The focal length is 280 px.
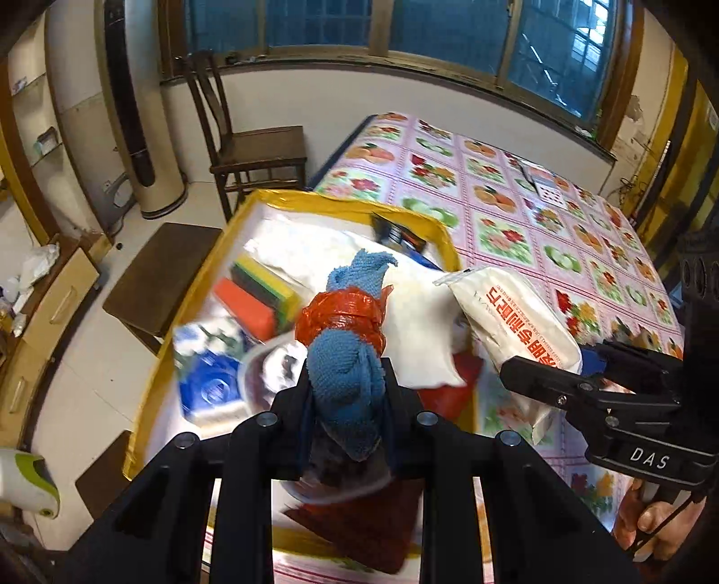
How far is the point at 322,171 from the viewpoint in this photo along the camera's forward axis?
43.1 centimetres

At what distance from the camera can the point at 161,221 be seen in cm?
153.5

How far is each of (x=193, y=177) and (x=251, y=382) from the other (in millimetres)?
2151

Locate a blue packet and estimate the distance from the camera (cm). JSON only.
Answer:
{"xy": [211, 387], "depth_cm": 16.0}

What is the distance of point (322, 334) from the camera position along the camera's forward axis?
10.4 centimetres

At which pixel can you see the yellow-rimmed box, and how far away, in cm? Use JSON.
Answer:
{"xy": [405, 214], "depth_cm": 30.4}

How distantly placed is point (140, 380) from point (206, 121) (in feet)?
3.61

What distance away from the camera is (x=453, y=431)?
0.234ft

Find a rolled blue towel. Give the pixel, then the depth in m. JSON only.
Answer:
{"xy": [351, 382], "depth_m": 0.094}

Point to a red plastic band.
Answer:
(344,315)

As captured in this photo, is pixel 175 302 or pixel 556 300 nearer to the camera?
pixel 556 300

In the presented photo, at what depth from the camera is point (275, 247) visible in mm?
271

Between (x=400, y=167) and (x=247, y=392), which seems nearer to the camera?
(x=247, y=392)

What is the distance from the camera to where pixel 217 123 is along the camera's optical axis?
948mm

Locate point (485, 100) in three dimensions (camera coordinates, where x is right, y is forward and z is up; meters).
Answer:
(0.675, 0.970, 0.937)

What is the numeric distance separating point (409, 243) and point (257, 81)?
152.9 centimetres

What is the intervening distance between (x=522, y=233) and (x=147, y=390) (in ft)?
1.70

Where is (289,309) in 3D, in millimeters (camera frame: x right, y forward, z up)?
(-38, 186, -10)

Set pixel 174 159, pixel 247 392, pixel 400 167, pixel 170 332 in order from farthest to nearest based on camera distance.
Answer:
pixel 174 159 > pixel 400 167 > pixel 170 332 > pixel 247 392

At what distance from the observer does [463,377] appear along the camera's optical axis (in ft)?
0.59

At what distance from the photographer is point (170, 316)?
0.58 metres
